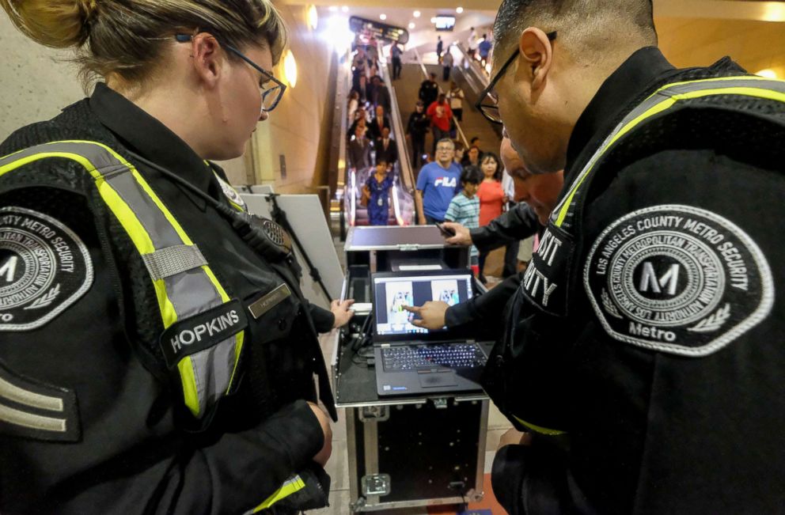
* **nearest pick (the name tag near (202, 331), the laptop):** the name tag
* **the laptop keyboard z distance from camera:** 110.1 cm
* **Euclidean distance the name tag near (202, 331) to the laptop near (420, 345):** 69.0 cm
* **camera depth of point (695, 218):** 42.6 cm
